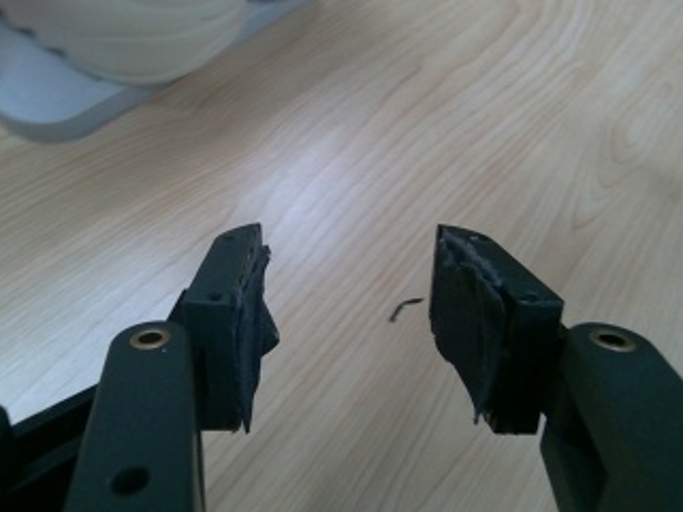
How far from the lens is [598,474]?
0.068m

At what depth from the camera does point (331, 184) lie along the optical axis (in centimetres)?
22.3

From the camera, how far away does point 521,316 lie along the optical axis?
77 millimetres

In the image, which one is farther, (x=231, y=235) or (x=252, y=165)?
(x=252, y=165)

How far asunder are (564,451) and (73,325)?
0.504 feet

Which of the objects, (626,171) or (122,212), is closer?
(122,212)

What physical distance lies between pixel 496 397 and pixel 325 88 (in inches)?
8.13

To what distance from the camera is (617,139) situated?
32.2 centimetres

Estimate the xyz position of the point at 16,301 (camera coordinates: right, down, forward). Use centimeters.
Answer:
(-11.4, 1.6, 15.3)

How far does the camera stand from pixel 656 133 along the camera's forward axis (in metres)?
0.341

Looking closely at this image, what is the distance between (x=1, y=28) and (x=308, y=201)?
0.496ft

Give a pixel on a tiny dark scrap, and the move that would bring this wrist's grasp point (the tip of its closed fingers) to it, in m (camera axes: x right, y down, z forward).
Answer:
[402, 306], offset (0.026, 0.020, 0.096)

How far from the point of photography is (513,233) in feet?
0.822

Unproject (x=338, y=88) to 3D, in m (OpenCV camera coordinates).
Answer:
(-0.002, -0.091, 0.253)

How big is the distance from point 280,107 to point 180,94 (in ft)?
0.162

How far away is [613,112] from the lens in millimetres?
334

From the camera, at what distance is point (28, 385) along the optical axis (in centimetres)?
14.4

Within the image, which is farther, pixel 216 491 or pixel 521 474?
pixel 521 474
